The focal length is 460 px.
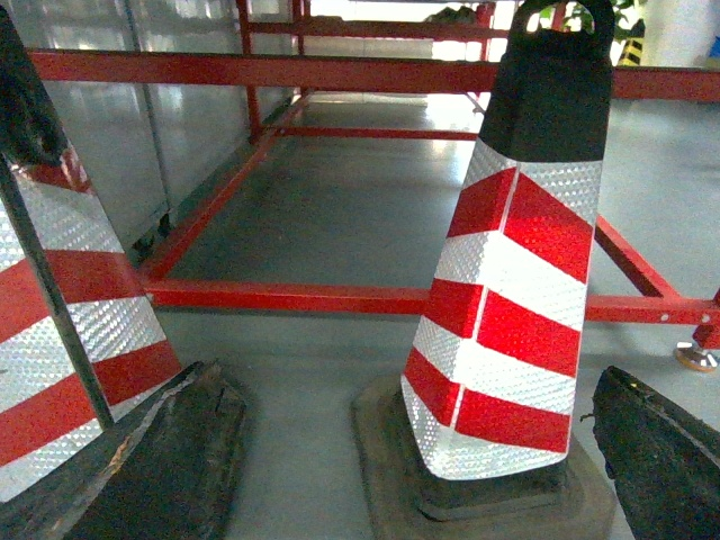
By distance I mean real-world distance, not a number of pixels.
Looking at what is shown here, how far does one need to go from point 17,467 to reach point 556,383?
0.633m

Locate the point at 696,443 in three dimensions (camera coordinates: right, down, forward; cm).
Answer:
(5.3, 2.7, 7.5)

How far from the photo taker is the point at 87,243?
474 mm

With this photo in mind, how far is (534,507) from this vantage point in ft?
2.107

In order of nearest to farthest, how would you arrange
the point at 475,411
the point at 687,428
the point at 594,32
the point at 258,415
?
the point at 687,428 < the point at 594,32 < the point at 475,411 < the point at 258,415

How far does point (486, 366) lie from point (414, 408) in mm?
181

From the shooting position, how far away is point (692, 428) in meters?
0.078

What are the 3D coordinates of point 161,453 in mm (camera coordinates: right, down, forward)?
(-35, 29, 75)

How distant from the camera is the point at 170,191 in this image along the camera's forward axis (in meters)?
1.312

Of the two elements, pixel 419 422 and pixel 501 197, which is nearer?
pixel 501 197

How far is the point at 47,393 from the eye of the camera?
47.4cm

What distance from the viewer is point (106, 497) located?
0.063 meters

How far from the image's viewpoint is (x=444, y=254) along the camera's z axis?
23.14 inches

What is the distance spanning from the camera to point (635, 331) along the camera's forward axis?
1.041 m

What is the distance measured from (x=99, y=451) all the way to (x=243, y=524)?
26.06 inches

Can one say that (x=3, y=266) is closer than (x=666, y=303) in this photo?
Yes

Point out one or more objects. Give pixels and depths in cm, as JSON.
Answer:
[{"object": "striped cone", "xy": [506, 305], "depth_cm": 50.0}]

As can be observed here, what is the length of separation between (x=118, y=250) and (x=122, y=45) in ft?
2.517
